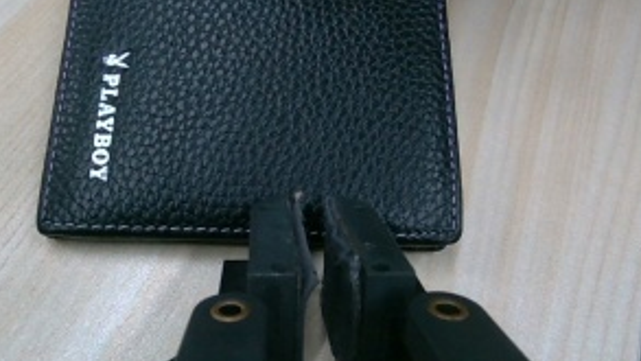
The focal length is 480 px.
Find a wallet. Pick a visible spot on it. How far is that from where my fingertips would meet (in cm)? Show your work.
Where the fingertips would meet: pixel (311, 233), depth ≈ 11.4 cm
Wallet: pixel (257, 75), depth ≈ 10.6 cm
Forward = object depth - fingertip depth = 10.6 - 11.4 = -0.8 cm
Right of the fingertips ≈ -1.3 cm
Down from the fingertips ≈ -3.6 cm
Total distance = √(forward² + right² + down²) = √((-0.8)² + (-1.3)² + (-3.6)²) = 3.9 cm
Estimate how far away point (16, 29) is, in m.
0.143
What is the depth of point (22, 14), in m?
0.146
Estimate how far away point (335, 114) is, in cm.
10.4
